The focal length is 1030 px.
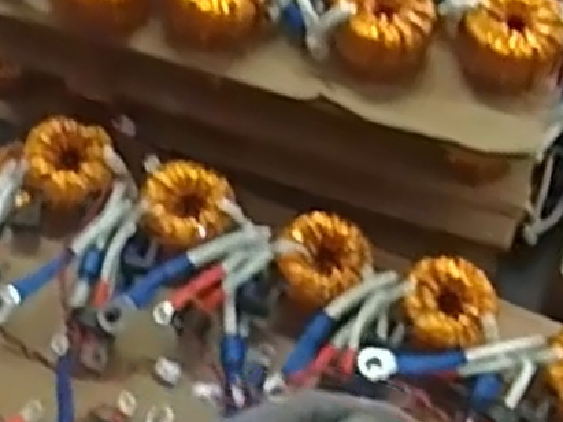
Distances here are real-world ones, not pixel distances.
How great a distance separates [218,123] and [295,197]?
7.3cm

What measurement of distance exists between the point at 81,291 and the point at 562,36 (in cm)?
31.5

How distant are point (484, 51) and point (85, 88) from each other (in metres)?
0.254

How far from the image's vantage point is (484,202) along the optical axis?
2.030ft

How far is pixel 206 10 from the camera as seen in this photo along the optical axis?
0.580 m

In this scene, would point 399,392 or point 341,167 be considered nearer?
point 399,392

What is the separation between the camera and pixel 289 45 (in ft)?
2.005

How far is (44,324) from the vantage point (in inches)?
23.81

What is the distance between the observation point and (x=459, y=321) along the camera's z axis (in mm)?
598

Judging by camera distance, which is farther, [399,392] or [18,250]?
[18,250]

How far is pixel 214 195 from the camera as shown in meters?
0.635

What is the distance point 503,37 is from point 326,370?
0.692 feet

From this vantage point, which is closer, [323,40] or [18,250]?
[323,40]

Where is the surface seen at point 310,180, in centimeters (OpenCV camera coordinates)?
(1.9, -2.0, 67.8)

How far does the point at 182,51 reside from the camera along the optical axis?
2.008 feet

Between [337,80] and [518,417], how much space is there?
21.7cm

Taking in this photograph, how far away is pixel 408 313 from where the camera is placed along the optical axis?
0.597m

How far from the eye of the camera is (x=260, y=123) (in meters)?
0.662

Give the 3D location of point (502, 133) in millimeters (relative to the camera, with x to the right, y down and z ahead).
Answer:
(126, -44, 585)

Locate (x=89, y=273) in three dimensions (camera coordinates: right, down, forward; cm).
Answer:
(-11.4, 3.7, 61.6)

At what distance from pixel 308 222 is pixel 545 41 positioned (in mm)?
174
